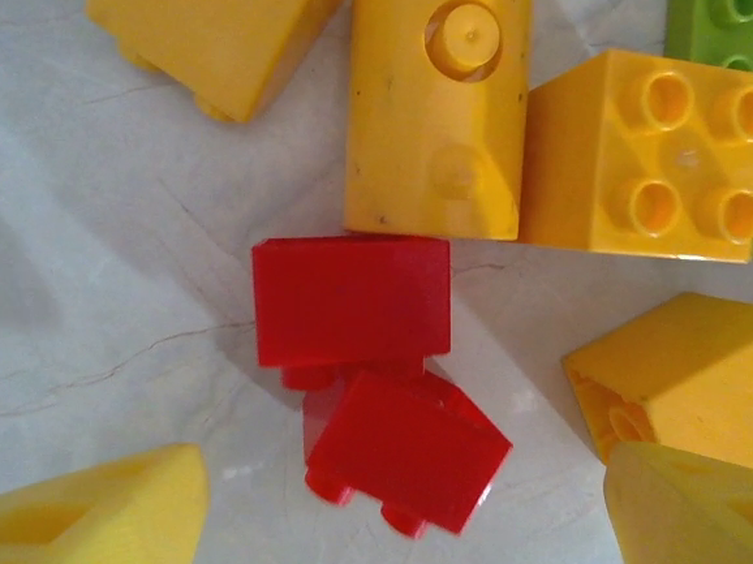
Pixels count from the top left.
The red lego near (347, 300) stays put; if you carried the green lego near (728, 20) there, would you move it right or left across the image?
left
Locate the yellow brick near (645, 145) first; is the red lego near (347, 300) on its left or right side in the image?
left
To bring the red lego near (347, 300) over to the yellow brick near (645, 145), does the robot need to move it down or up in the image?
up
From what you can see on screen, is the green lego near (728, 20) up or down from the red lego near (347, 300)?
up
Quick check: is the red lego near (347, 300) narrow enough for fingers that open to 1 centimeter?
no
